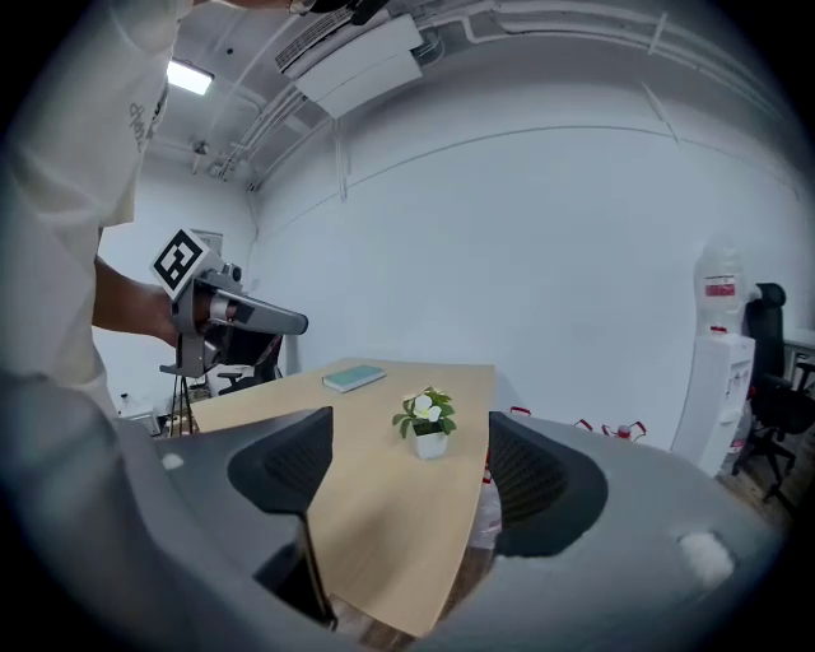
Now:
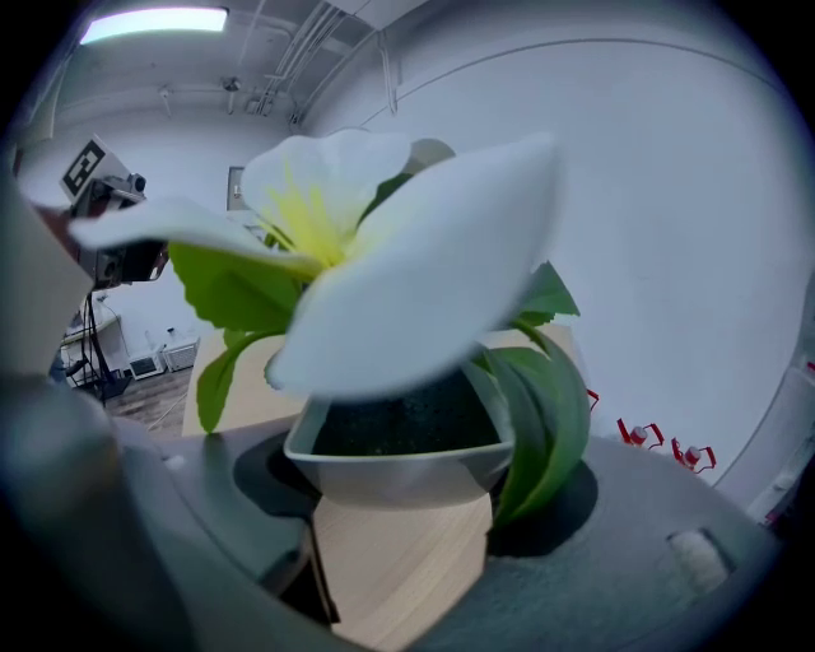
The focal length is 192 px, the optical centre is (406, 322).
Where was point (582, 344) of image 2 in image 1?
[507, 375]
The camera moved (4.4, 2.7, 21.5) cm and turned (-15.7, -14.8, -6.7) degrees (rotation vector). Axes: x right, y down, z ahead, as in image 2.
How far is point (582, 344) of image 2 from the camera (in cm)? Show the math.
In image 1: (507, 375)
Lens distortion: too large to triangulate
Depth: about 59.7 cm
